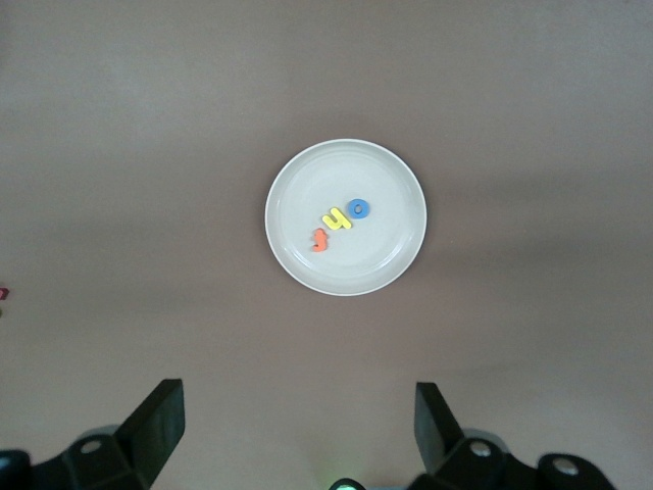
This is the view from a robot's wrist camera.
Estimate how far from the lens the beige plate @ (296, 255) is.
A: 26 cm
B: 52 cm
B: 52 cm
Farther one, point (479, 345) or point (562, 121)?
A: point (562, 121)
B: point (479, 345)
B: point (479, 345)
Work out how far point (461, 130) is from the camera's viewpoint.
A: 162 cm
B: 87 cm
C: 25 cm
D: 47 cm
D: 47 cm
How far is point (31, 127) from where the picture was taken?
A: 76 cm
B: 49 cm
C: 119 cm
B: 49 cm
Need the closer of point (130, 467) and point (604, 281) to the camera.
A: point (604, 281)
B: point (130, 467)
B: point (130, 467)
